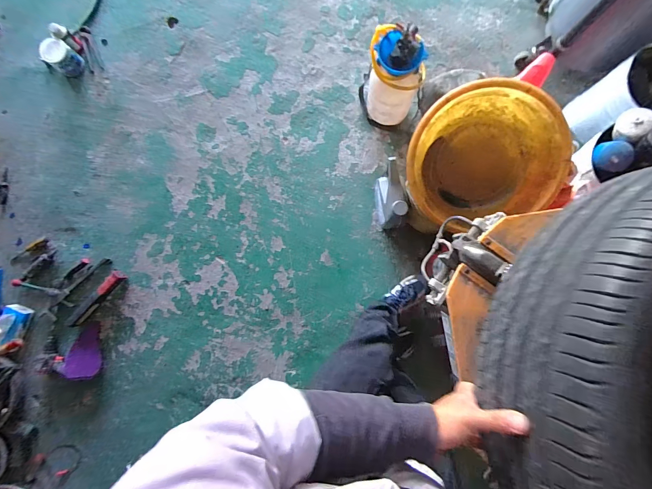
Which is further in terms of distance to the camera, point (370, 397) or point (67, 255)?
point (67, 255)

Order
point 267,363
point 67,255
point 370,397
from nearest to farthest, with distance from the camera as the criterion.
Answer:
1. point 370,397
2. point 267,363
3. point 67,255

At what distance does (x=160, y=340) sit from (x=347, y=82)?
137.4cm

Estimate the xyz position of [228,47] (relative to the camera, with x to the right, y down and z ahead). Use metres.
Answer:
(-0.426, -0.861, 1.443)

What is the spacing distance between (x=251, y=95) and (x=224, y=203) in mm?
478

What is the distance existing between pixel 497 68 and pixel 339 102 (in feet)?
2.203

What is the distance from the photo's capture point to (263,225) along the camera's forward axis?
1371 millimetres

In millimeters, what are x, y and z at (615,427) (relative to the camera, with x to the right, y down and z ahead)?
(265, 167, 275)

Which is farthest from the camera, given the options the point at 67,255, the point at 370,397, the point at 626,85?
the point at 67,255

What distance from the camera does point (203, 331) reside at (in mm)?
1389

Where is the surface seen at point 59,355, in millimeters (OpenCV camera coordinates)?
(-1173, 492, 1466)

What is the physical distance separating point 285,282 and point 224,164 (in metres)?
0.569

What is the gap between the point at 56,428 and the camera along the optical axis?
1442 millimetres

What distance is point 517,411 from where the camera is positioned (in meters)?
0.351

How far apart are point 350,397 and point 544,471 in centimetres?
21.5

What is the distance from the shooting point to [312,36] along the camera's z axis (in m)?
1.407

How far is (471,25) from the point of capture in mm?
1354

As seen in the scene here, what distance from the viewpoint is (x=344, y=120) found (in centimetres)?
137.0

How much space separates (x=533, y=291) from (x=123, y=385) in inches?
64.09

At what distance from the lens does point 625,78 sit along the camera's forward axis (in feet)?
3.229

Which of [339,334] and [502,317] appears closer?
[502,317]

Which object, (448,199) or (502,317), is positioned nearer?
(502,317)

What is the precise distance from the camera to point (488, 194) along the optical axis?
0.976 meters
